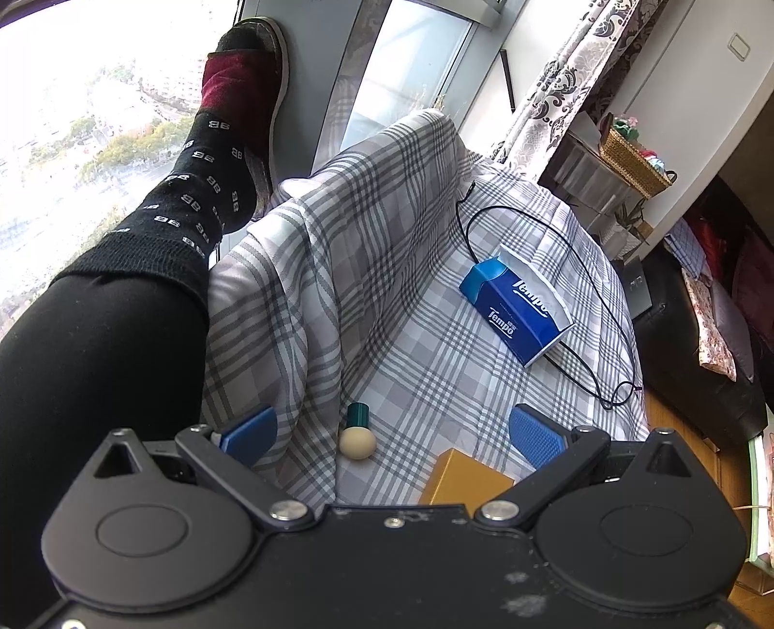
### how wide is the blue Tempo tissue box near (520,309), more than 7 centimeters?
yes

